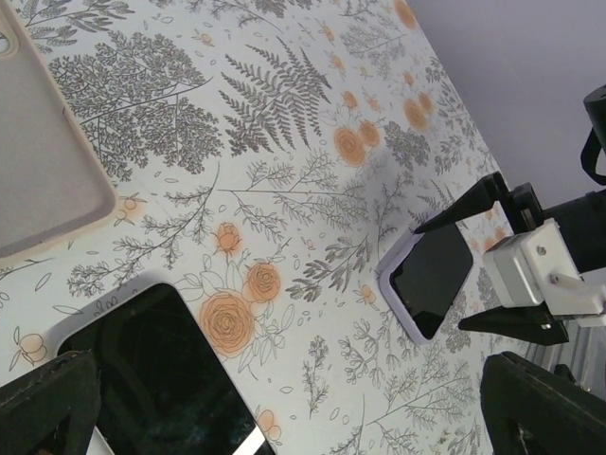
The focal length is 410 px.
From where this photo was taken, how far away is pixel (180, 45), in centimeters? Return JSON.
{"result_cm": 29.9}
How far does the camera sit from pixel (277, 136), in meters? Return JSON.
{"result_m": 0.336}
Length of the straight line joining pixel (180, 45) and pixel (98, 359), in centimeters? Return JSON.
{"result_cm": 22.5}
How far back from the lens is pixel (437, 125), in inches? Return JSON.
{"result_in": 20.8}
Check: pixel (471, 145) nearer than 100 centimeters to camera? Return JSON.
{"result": true}
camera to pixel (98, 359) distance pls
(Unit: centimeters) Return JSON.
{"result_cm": 19.7}
